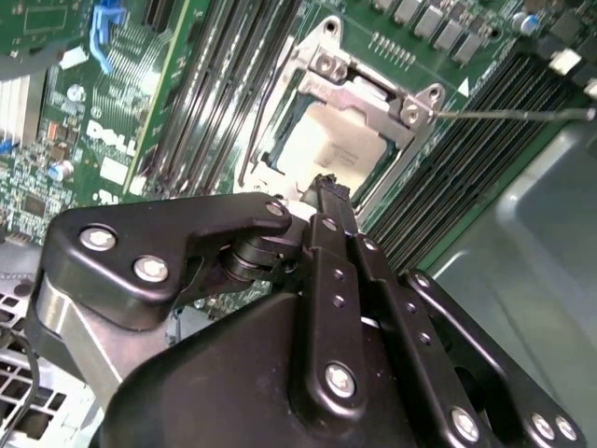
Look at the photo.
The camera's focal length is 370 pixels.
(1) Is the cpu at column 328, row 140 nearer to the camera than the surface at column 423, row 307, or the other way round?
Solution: The surface at column 423, row 307.
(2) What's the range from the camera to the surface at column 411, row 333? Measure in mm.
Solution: Approx. 86mm.
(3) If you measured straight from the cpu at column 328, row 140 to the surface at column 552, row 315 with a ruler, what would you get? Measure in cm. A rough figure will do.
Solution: Approx. 12cm.
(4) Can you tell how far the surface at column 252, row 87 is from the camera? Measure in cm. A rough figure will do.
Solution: Approx. 17cm.
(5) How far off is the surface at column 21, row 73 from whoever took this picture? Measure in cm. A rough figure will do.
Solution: Approx. 13cm.
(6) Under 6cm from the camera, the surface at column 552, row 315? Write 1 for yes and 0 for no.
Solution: 0
